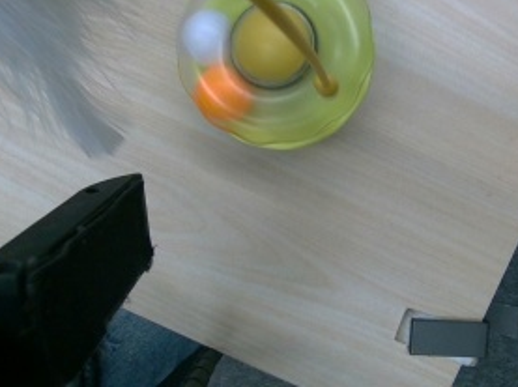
Q1. Looking at the orange ball, how wide is it (metres)? Round it.
A1. roughly 0.02 m

